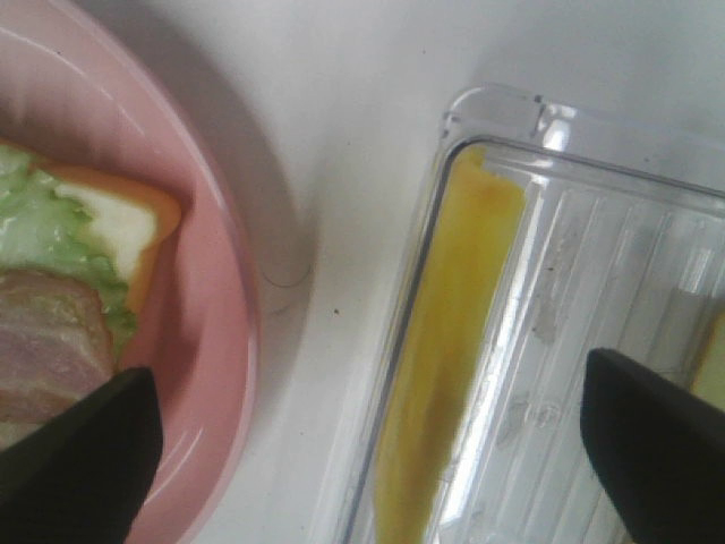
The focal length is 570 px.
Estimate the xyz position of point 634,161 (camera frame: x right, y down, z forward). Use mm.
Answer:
(86, -29, 181)

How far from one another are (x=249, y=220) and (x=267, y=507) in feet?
0.347

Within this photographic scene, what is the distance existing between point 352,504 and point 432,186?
0.119m

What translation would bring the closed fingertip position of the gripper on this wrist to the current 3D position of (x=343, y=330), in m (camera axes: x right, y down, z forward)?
(-0.007, -0.005, 0.071)

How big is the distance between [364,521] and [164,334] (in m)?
0.099

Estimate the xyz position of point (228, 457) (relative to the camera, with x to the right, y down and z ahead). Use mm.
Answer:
(-39, 60, 167)

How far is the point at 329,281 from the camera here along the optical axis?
0.187m

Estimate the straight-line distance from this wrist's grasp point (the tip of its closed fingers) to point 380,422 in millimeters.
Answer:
84

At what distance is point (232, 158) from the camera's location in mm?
178

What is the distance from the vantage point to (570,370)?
0.197 m

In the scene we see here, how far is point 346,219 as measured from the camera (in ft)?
0.599

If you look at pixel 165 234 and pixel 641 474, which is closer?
pixel 641 474

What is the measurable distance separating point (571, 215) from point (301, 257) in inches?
3.49

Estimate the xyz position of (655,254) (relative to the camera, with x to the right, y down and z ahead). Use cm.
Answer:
(9.6, 0.1, 18.8)

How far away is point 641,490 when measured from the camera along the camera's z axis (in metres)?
0.100

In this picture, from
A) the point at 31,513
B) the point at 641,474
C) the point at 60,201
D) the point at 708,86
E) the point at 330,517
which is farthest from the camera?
the point at 330,517

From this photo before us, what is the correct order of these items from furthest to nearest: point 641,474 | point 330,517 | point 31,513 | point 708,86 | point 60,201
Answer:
point 330,517 → point 708,86 → point 60,201 → point 641,474 → point 31,513

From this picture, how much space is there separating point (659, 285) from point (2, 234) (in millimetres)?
199

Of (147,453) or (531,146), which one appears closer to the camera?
(147,453)

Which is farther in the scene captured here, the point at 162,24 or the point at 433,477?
the point at 162,24

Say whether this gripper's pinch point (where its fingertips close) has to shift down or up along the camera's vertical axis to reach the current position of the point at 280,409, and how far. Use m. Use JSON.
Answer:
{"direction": "down", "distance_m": 0.024}

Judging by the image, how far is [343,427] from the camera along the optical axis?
0.656ft

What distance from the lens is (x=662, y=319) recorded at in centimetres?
19.3

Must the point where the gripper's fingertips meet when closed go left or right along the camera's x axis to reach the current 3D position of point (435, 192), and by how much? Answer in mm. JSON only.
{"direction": "right", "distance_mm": 23}

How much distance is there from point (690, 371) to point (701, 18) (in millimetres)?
113

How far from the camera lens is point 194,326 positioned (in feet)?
0.606

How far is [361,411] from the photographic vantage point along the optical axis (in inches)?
7.81
